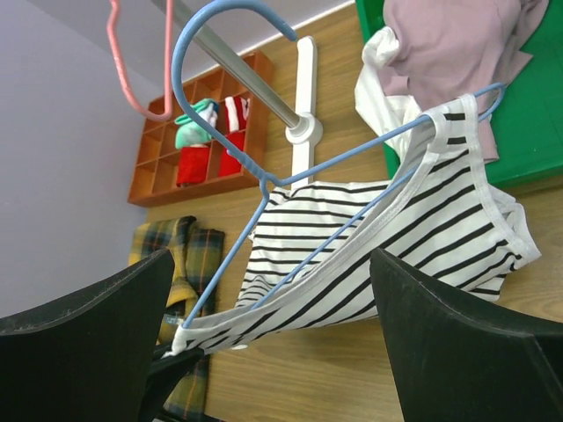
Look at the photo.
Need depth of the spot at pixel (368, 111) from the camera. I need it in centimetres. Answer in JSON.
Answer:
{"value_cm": 42.8}
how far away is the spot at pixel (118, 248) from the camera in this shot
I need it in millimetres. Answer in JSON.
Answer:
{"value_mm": 780}
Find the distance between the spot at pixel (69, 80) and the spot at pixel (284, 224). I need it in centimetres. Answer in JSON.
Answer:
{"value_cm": 59.4}
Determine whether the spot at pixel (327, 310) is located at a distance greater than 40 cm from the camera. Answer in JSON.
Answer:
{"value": false}
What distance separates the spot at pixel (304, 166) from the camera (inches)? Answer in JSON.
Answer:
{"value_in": 21.3}
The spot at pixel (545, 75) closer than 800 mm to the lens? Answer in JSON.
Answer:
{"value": true}
